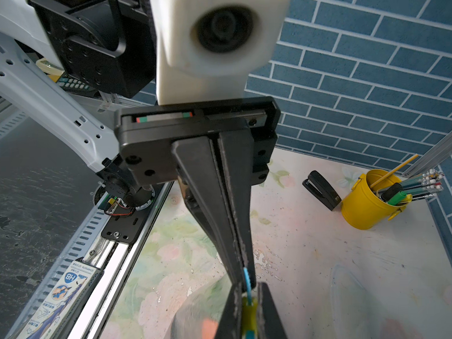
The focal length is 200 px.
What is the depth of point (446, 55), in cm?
41.3
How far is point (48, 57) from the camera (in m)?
0.16
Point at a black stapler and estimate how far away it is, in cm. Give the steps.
Location: (322, 190)
Endpoints: (308, 176), (337, 205)
Span in the image = √((337 − 308)² + (205 − 176)²) = 41 px
True span ≈ 10.0 cm
Depth = focal length × true span / span in the image = 200 × 10.0 / 41 = 48.8 cm
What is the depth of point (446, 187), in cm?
55.2
